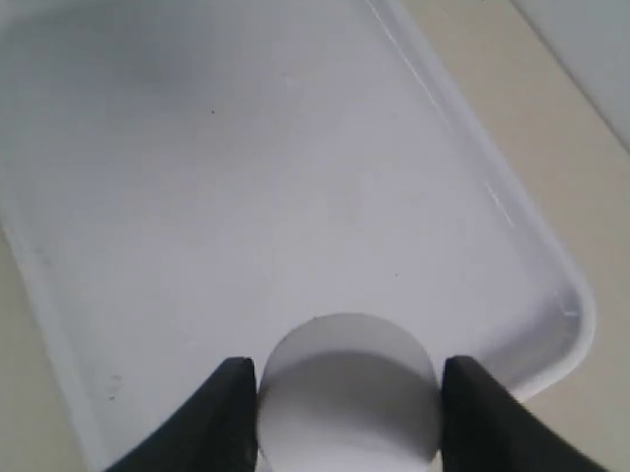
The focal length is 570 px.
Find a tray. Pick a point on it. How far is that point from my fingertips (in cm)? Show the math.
Where the fingertips would meet: pixel (351, 401), depth: about 12.0 cm
Tray: pixel (264, 162), depth: about 25.1 cm
Ahead = object depth - fingertip depth = 25.1 - 12.0 = 13.1 cm
Right of the fingertips: about -3.7 cm
Down from the fingertips: about -6.9 cm
Distance = sqrt(ahead^2 + right^2 + down^2) = sqrt(13.1^2 + (-3.7)^2 + (-6.9)^2) = 15.3 cm
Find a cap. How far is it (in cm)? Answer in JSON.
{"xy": [348, 405], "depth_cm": 10.0}
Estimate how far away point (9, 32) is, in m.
0.26
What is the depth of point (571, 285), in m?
0.25
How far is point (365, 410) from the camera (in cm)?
9.3
